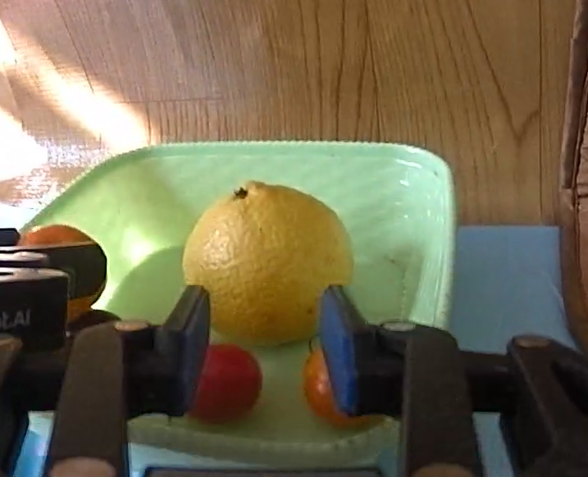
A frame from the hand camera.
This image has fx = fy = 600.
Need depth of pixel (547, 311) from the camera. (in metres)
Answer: 0.246
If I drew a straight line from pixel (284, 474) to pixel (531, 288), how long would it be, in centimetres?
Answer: 22.6
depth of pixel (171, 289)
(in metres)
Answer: 0.291
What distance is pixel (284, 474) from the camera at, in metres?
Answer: 0.062
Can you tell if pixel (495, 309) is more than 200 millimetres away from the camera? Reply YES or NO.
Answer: YES.
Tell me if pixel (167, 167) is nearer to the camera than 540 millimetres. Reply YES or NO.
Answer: YES.
